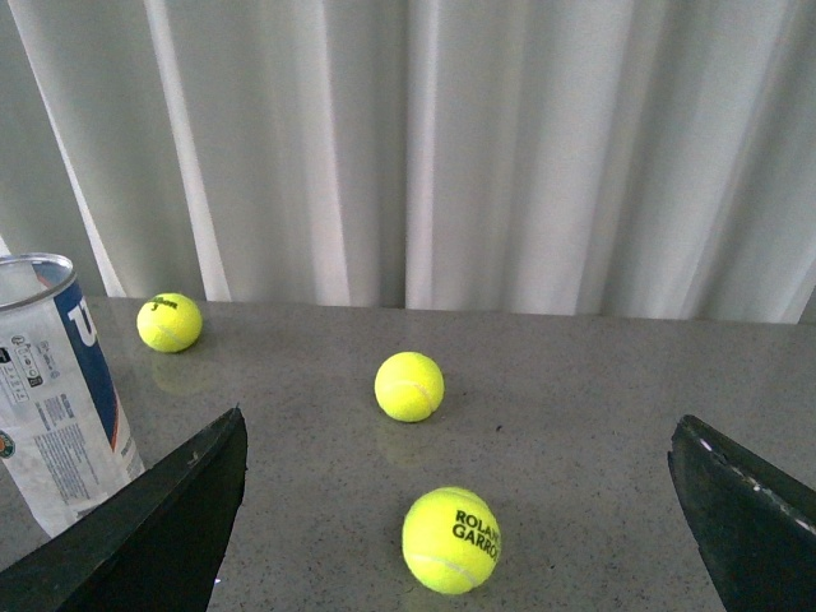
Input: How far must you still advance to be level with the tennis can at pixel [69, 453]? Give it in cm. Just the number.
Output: 15.7
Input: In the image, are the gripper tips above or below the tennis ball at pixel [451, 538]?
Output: above
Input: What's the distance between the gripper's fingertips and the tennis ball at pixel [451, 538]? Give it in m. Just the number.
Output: 0.260
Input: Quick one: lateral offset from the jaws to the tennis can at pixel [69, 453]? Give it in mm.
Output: left by 226
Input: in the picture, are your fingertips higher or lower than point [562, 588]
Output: higher
